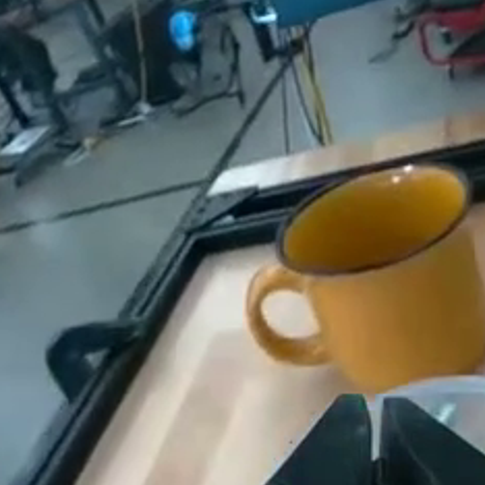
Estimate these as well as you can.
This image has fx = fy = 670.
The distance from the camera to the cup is 35.5 cm.
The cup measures 13.1 cm across.
